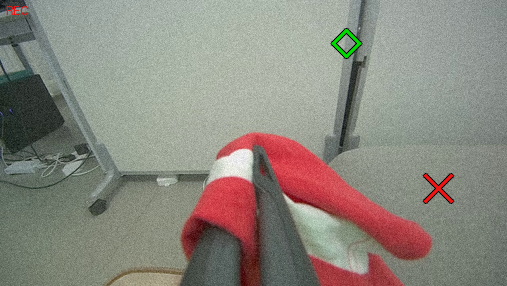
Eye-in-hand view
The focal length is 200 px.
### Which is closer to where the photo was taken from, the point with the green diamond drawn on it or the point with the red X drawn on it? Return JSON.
{"value": "point with the red X drawn on it"}

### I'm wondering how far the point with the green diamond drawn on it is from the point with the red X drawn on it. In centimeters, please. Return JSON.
{"value_cm": 44.4}

